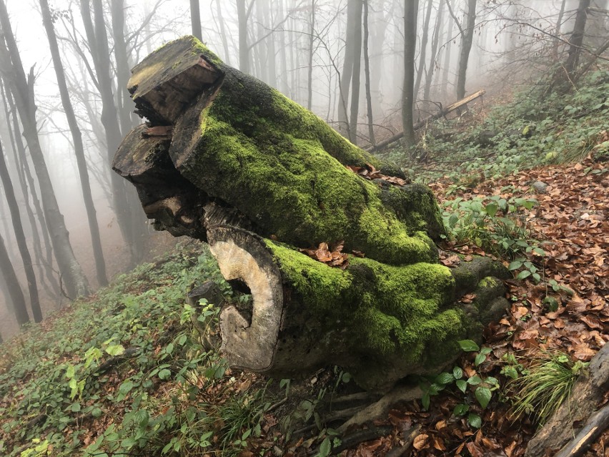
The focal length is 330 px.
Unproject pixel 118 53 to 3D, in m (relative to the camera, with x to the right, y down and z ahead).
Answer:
(-8.12, -7.61, 14.52)

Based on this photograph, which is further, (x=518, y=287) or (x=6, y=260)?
(x=6, y=260)

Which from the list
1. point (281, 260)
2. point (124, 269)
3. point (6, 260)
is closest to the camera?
point (281, 260)

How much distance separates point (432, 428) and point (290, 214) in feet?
6.32

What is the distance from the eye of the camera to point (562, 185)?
482cm

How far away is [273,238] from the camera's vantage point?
2.54 m

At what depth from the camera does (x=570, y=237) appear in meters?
3.68

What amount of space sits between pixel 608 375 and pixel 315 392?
218cm

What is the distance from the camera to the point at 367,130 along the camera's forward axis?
20516 millimetres

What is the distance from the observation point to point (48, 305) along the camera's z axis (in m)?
16.0

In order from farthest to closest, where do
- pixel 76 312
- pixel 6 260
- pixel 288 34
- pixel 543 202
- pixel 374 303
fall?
pixel 288 34 → pixel 6 260 → pixel 76 312 → pixel 543 202 → pixel 374 303

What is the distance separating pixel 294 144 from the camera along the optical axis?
9.52 ft

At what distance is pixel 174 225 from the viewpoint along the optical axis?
3150 mm

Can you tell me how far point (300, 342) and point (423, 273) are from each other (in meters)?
1.27

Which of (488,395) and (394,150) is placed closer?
(488,395)

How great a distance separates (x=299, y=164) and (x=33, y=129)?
13.5 meters

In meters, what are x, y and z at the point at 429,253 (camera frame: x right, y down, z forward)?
(1.13, 0.23, 3.01)

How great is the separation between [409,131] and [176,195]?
842 cm

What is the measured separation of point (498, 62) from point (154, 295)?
33.2 meters

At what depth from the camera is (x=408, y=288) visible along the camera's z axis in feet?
8.65

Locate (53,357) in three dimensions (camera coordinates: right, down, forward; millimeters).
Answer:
(-4797, 2464, 6375)

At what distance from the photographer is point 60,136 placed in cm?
7231

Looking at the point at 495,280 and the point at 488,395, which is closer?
the point at 488,395
